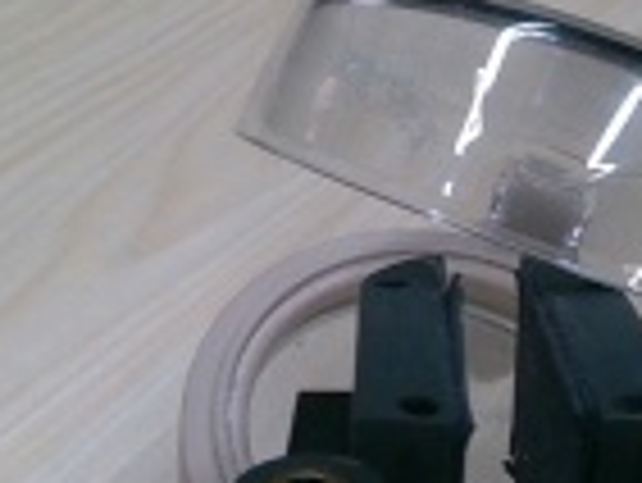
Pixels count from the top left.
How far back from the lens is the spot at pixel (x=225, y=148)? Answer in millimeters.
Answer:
Roughly 320 mm.
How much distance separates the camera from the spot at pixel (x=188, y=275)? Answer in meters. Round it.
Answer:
I'd estimate 0.28 m.
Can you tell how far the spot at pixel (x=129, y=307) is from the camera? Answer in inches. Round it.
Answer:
The spot at pixel (x=129, y=307) sits about 11 in away.
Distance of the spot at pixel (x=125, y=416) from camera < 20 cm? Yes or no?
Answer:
no
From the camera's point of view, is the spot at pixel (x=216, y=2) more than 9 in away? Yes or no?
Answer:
yes
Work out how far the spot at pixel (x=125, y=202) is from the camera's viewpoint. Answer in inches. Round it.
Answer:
That's 12 in.
